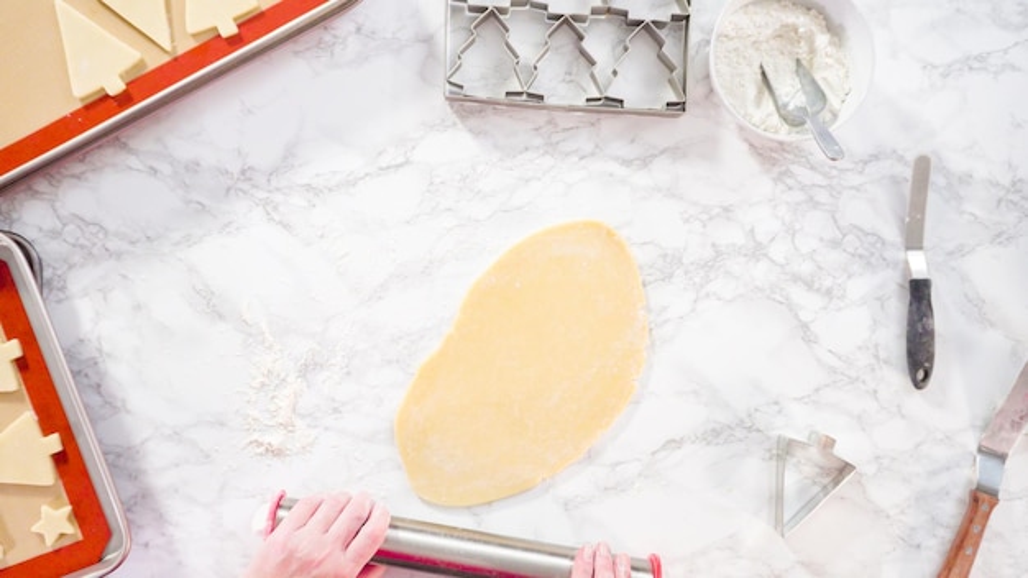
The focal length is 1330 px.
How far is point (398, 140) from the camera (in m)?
1.318
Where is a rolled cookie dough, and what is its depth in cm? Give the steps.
Position in the image: (527, 370)
Edge pixels: (426, 498), (623, 242)
Apparent span = √((623 − 426)² + (498 − 242)²) = 323 px
True span ≈ 32.0 cm
Distance from the camera = focal length × true span ÷ apparent span = 1330 × 32.0 ÷ 323 = 131.8 cm
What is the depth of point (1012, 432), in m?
1.310
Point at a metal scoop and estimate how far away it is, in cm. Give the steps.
Position in the image: (805, 110)
Edge pixels: (762, 64), (839, 158)
Apparent span = √((839 − 762)² + (158 − 64)²) = 122 px
True span ≈ 11.7 cm
Distance from the camera = focal length × true span ÷ apparent span = 1330 × 11.7 ÷ 122 = 127.5 cm
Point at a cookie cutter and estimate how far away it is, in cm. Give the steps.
Position in the image: (818, 458)
Edge pixels: (780, 534), (828, 435)
Apparent span = √((828 − 780)² + (534 − 435)²) = 110 px
True span ≈ 10.8 cm
Distance from the camera = focal length × true span ÷ apparent span = 1330 × 10.8 ÷ 110 = 130.6 cm
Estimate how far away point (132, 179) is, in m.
1.314
